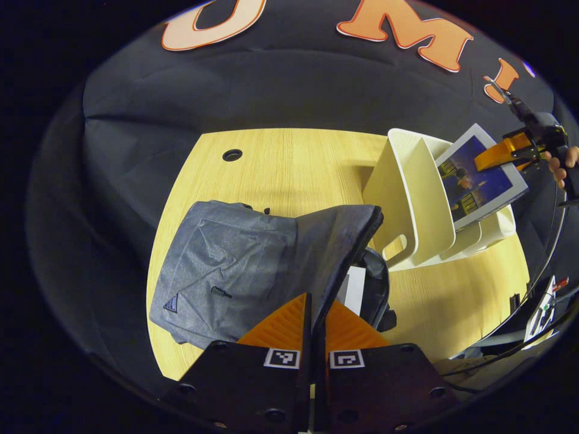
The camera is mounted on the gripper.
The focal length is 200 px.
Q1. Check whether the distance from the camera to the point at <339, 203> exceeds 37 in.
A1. No.

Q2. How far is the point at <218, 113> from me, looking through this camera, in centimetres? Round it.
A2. About 47 cm.

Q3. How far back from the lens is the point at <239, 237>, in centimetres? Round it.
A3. About 35 cm.

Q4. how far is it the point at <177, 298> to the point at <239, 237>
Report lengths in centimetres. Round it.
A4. About 18 cm.

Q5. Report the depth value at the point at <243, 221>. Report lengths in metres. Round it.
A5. About 0.37 m.

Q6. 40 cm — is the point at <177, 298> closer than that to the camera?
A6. Yes.

